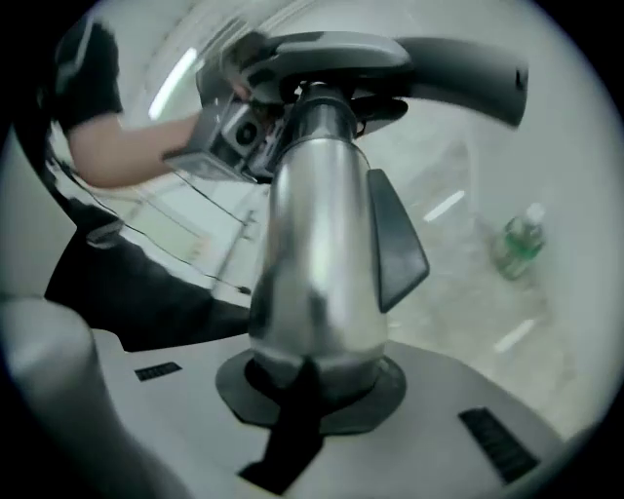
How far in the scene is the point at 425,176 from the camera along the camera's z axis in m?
0.56

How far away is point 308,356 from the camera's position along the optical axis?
9.3 centimetres

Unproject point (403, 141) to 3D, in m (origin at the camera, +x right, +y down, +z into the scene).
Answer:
(0.620, -0.775, 0.827)

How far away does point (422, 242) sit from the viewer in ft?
1.49

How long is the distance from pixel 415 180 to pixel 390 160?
33.4 cm

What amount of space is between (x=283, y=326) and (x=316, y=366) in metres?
0.04

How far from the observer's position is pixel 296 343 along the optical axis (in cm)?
9.5

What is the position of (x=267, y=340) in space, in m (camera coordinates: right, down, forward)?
(-0.037, 0.068, 0.098)

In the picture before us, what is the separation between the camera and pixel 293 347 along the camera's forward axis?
0.10 metres

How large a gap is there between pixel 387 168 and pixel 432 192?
0.40m

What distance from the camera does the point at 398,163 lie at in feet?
2.47

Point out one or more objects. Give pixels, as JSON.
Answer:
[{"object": "silver tube", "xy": [316, 263]}, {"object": "green bottle", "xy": [518, 244]}, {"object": "nozzle", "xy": [409, 55]}]

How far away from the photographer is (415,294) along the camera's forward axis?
1.284 ft

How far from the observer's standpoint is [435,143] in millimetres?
606
